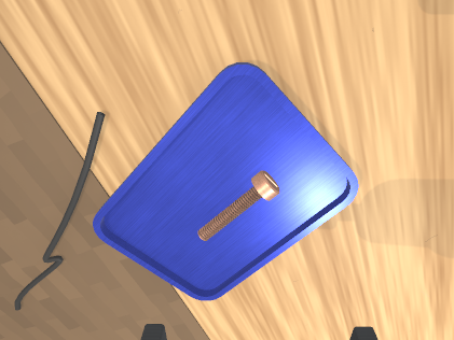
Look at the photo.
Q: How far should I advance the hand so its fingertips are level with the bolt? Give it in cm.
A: 8.9 centimetres
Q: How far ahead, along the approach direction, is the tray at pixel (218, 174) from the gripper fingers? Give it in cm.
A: 10.2 centimetres
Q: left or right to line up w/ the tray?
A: left
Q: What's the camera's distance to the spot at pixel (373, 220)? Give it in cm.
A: 22.6 centimetres
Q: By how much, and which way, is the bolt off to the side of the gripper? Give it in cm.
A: left 0.6 centimetres
